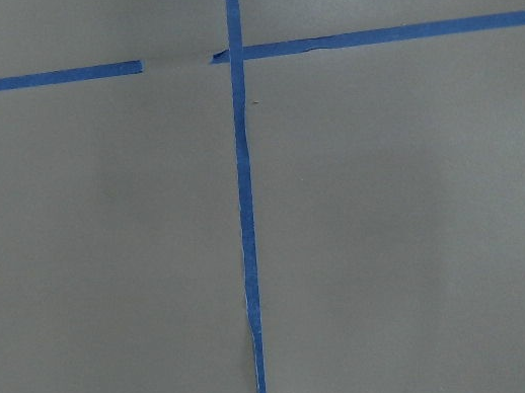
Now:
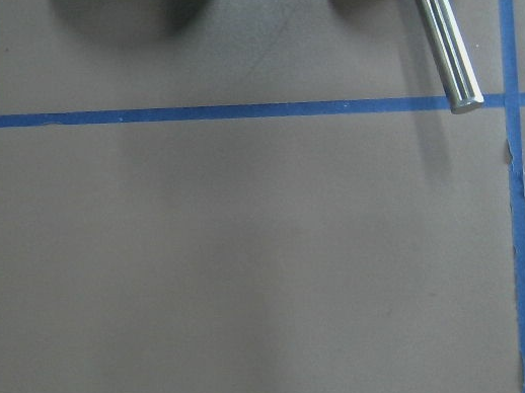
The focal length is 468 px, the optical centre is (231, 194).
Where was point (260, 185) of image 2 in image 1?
out of view
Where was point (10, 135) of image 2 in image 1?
[271, 65]
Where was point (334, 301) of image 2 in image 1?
out of view
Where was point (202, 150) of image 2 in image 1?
[494, 61]
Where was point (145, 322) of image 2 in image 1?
[446, 254]
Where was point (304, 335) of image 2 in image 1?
out of view
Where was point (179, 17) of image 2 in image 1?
out of view
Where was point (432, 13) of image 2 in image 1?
out of view
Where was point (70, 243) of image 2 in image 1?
[351, 175]
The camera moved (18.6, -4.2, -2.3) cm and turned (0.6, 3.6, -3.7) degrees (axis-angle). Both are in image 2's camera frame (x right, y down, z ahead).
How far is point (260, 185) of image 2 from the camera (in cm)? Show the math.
Match in image 1: out of view, so can't triangulate
Depth ≈ 34.7 cm
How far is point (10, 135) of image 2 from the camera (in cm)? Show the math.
Match in image 1: (271, 65)
Lens distortion: small
Without the rotation = (271, 65) rotated by (-0.6, -3.6, 3.7) degrees = (249, 73)
Parallax in x = 249 - 10 = 239 px
Pixels from centre = 249 - 231 = 18 px
Depth = (focal length * move right - pixels from centre * move ahead) / parallax = (468 * 18.6 - 18 * (-2.3)) / 239 = (8704.8 - (-41.4)) / 239 = 8746.2 / 239 = 36.6 cm
